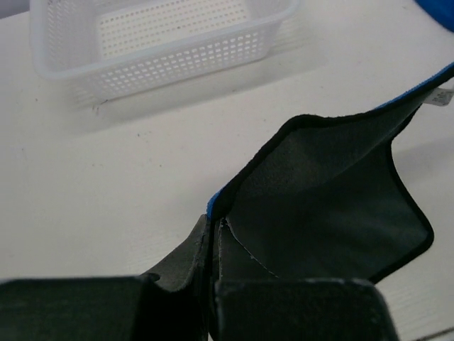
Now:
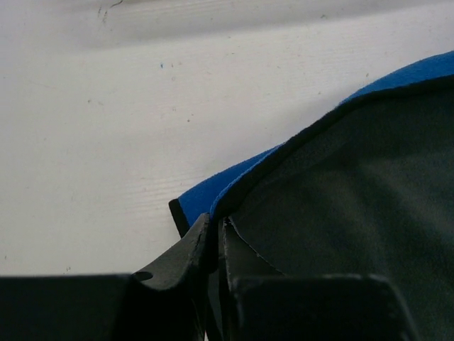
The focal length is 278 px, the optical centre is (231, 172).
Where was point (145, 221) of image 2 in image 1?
[140, 233]
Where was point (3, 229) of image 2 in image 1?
[42, 259]
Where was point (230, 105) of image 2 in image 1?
[185, 152]
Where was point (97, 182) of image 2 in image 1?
[105, 215]
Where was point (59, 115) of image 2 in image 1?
[73, 177]
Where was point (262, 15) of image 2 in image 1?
[197, 95]
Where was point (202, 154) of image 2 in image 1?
[172, 184]
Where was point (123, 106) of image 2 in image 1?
[116, 164]
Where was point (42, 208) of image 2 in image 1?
[68, 240]
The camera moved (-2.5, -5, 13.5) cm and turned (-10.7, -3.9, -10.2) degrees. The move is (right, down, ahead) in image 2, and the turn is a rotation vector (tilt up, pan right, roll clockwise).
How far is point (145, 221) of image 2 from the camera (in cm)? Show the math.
Same point in image 1: (140, 233)
Lens distortion: small
Without the rotation = (140, 233) rotated by (10.7, 3.9, 10.2) degrees = (157, 165)
Disparity in y = 165 − 221 = -56 px
Pixels from centre = 165 − 172 = -7 px
Depth = (focal length × move down − pixels from centre × move ahead) ÷ disparity = (278 × (-5) − (-7) × 13.5) ÷ (-56) = (-1390 − (-94.5)) ÷ (-56) = -1295.5 ÷ (-56) = 23.1 cm
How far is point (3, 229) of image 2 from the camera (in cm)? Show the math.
Same point in image 1: (42, 259)
Lens distortion: small
Without the rotation = (42, 259) rotated by (10.7, 3.9, 10.2) degrees = (66, 172)
Disparity in x = 66 − 3 = 63 px
Pixels from centre = 66 − 231 = -165 px
Depth = (focal length × move right − pixels from centre × move ahead) ÷ disparity = (278 × (-2.5) − (-165) × 13.5) ÷ 63 = (-695 − (-2227.5)) ÷ 63 = 1532.5 ÷ 63 = 24.3 cm
